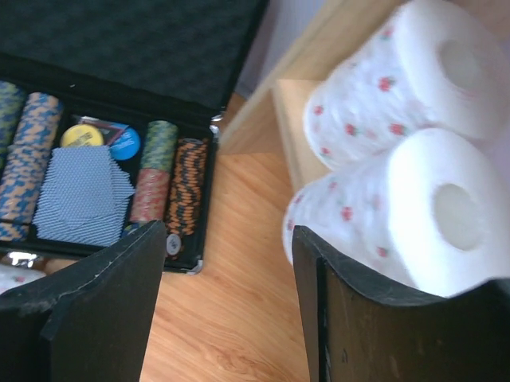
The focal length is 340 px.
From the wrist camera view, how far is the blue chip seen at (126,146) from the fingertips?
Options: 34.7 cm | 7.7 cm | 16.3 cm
34.7 cm
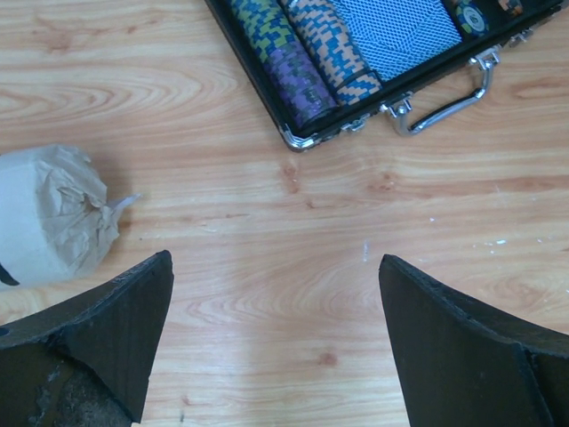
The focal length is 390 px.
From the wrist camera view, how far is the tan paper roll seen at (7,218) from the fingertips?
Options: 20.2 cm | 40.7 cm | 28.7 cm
20.2 cm
